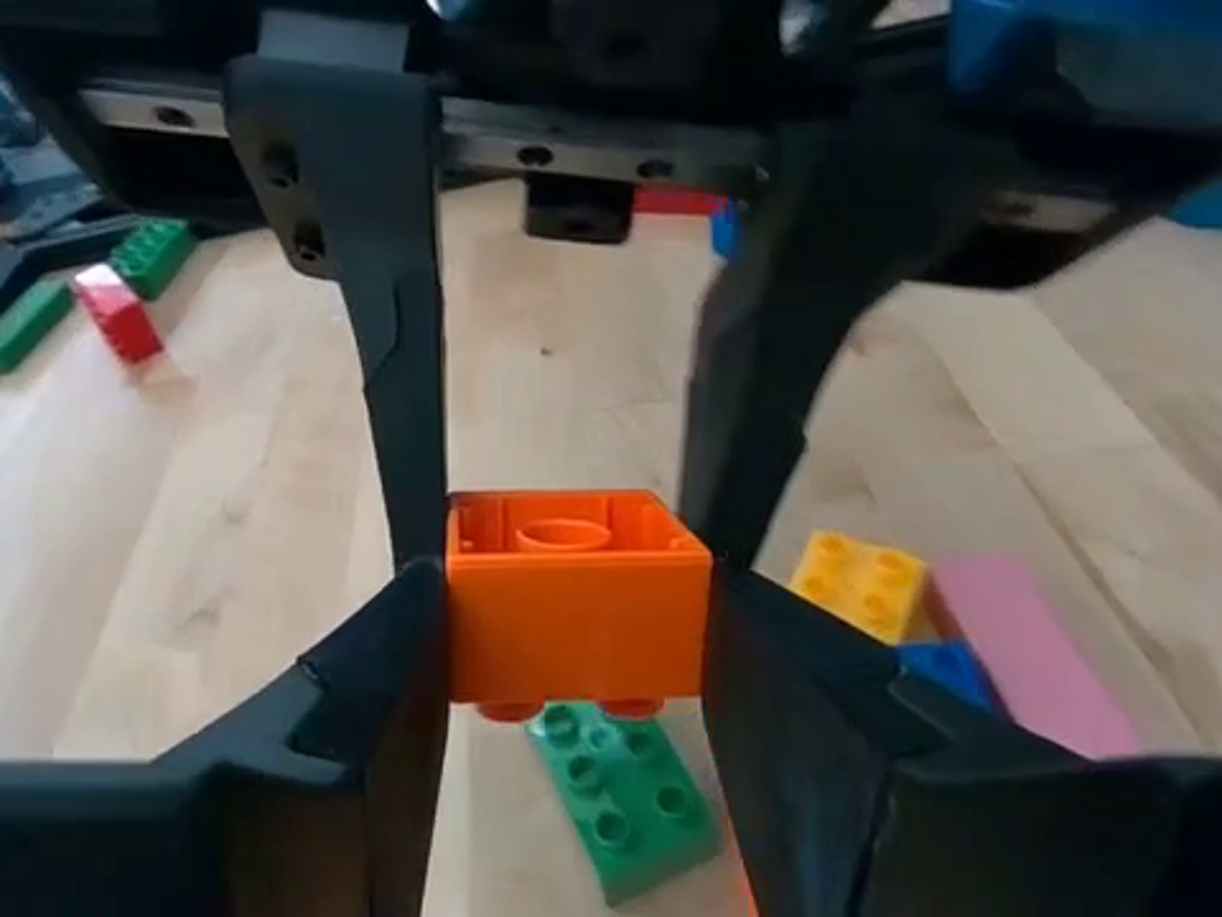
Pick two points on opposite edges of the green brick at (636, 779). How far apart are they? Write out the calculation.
Physical span ≈ 3.1 cm
Opposite edges: (567, 812), (681, 759)
Apparent span = √((681 − 567)² + (812 − 759)²) = 126 px
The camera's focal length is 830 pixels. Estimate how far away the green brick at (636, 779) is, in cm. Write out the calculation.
Depth = focal length × physical span ÷ apparent span = 830 × 3.1 ÷ 126 = 20.4 cm
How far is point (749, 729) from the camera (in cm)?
8.2
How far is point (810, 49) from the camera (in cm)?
12.2
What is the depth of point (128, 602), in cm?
31.6
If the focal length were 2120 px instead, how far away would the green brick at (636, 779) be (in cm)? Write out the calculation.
Depth = focal length × physical span ÷ apparent span = 2120 × 3.1 ÷ 126 = 52.2 cm
